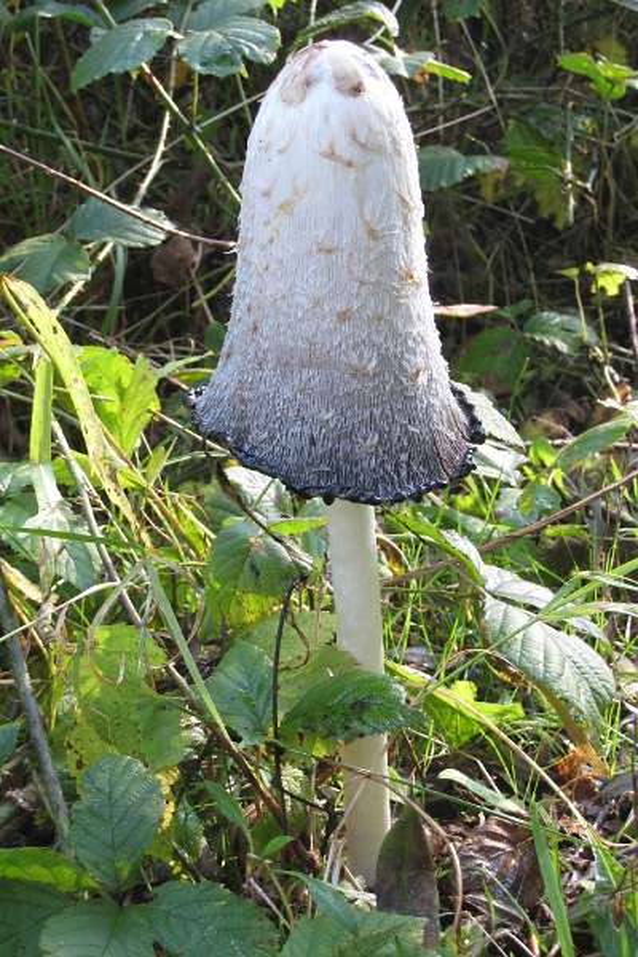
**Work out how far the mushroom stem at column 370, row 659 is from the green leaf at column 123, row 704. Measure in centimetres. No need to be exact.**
7 centimetres

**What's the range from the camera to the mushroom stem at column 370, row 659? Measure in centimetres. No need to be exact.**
52 centimetres

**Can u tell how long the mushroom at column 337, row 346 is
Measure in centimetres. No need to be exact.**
21 centimetres

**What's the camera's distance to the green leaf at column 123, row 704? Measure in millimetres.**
503 millimetres

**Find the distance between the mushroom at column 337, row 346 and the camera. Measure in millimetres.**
457 millimetres

